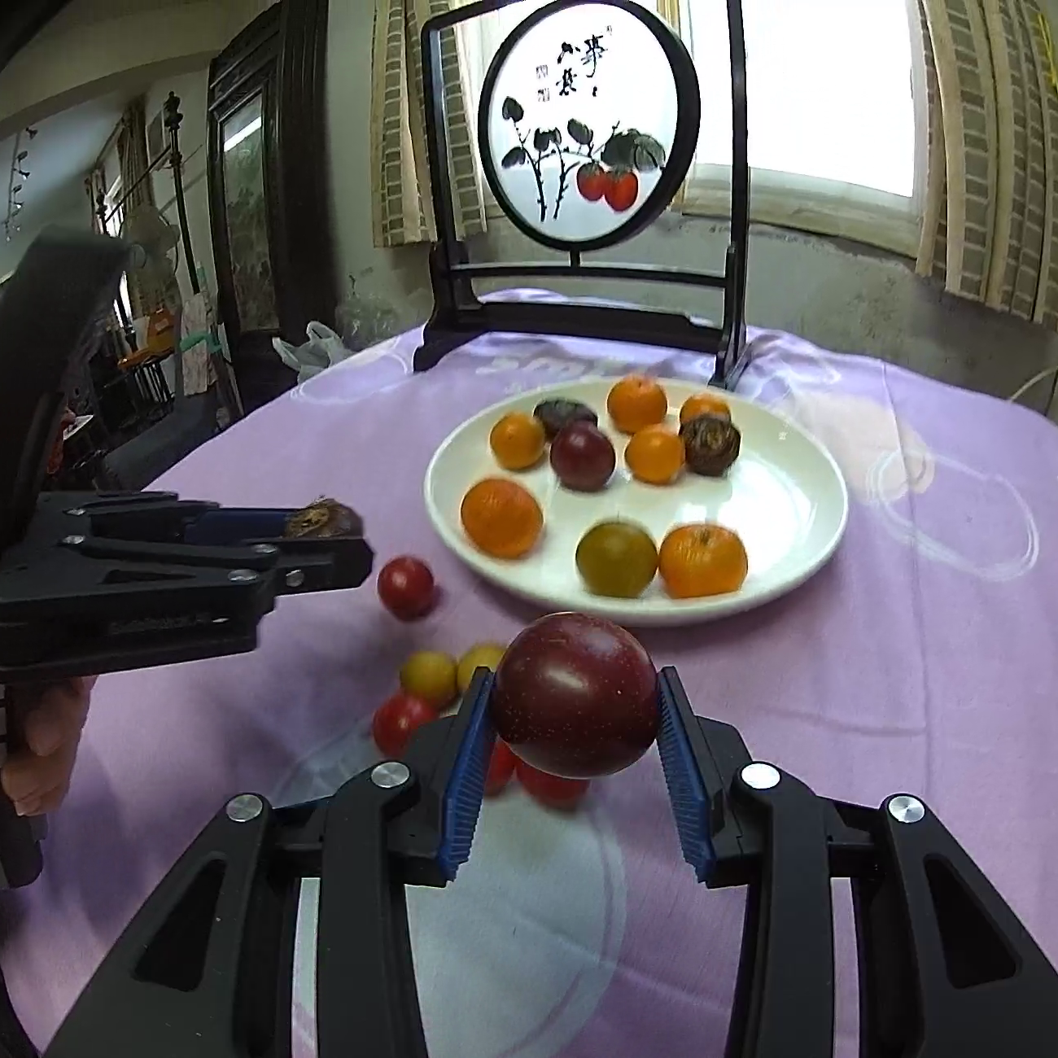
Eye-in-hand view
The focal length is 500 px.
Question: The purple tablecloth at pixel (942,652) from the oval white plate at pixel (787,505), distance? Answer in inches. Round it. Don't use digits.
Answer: Five inches.

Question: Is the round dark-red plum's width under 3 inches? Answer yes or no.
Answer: Yes.

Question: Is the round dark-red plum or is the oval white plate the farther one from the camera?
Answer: The oval white plate.

